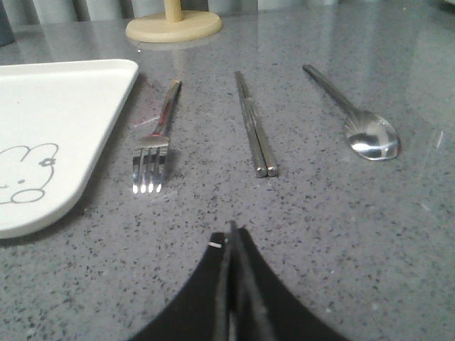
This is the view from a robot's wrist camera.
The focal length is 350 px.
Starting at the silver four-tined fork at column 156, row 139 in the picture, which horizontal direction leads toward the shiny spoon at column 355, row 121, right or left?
Right.
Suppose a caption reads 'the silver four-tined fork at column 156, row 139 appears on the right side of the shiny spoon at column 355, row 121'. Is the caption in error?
Yes.
